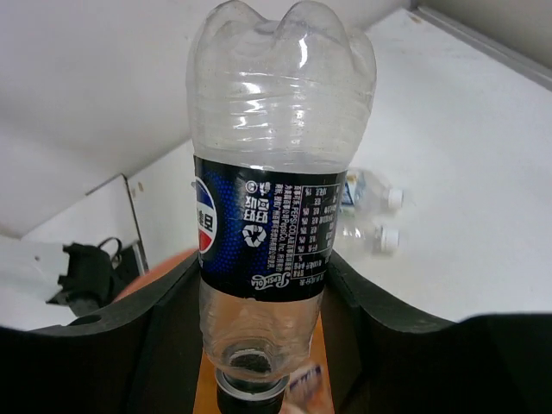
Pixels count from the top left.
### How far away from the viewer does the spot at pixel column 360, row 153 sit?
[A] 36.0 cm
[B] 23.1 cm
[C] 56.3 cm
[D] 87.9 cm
[C]

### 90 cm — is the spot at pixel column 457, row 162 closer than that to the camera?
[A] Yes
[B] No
[A]

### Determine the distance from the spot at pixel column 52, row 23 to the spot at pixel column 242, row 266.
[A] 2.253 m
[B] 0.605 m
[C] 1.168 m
[B]

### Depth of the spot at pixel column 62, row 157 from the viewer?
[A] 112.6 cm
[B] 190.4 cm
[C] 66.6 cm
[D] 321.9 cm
[C]

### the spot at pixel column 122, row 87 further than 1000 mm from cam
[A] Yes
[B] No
[B]

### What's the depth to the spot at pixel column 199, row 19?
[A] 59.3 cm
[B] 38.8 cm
[A]

